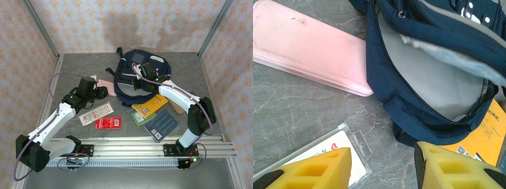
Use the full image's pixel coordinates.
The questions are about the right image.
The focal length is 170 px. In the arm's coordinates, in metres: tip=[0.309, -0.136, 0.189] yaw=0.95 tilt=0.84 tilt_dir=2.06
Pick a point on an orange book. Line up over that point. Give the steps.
Orange book: pixel (484, 131)
Where the gripper would land: (332, 142)
Error right in the image ≈ 0.300 m
Error up in the image ≈ 0.017 m
Image right, in the arm's axes = (cos(yaw), sin(yaw)) = (cos(0.95), sin(0.95)) = (0.582, 0.813)
Image up, in the arm's axes = (-sin(yaw), cos(yaw)) = (-0.813, 0.582)
Move = error right · image right + error up · image up = 0.300 · (0.582, 0.813) + 0.017 · (-0.813, 0.582) = (0.161, 0.254) m
New position = tip + move = (0.309, -0.136) + (0.161, 0.254) = (0.470, 0.118) m
Length of the move = √(0.161² + 0.254²) = 0.301 m
Already lined up (within 0.02 m)? 0.301 ≥ 0.02, so no
